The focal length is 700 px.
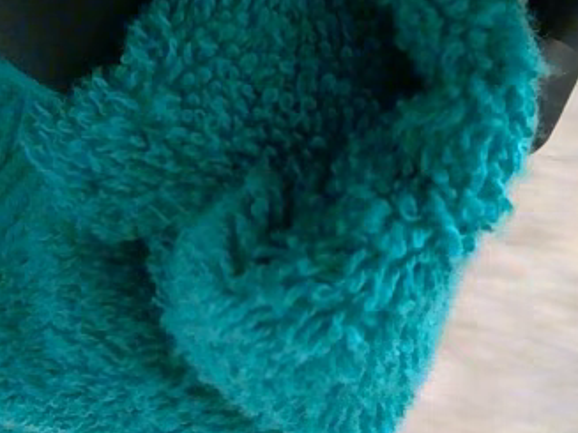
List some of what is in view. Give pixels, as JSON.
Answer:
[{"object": "fluffy towel", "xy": [274, 161]}]

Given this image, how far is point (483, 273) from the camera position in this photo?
0.527 meters

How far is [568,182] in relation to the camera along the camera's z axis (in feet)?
1.705

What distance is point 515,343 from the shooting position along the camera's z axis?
20.28 inches

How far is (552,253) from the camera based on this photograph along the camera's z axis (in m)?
0.516

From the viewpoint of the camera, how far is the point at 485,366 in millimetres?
518

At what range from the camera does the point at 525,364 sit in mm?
512

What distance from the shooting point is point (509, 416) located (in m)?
0.510

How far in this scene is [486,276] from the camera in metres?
0.526
